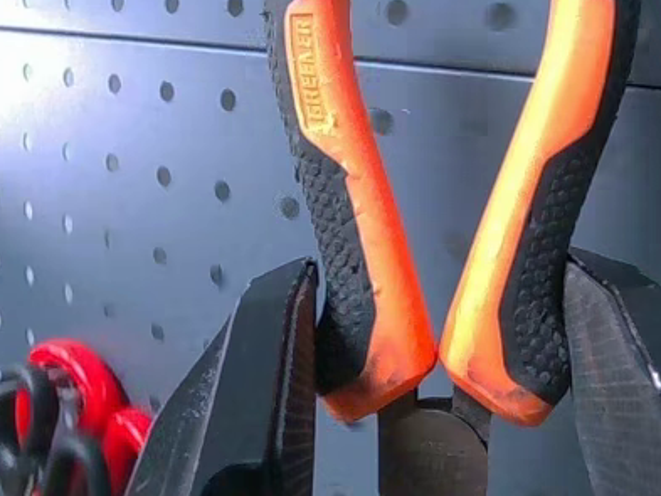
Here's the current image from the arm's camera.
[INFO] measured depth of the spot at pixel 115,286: 21.4 cm
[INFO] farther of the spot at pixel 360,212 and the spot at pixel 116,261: The spot at pixel 116,261
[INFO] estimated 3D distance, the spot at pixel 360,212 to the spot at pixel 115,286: 14.7 cm
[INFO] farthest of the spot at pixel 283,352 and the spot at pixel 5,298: The spot at pixel 5,298
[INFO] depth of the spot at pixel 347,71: 8.9 cm
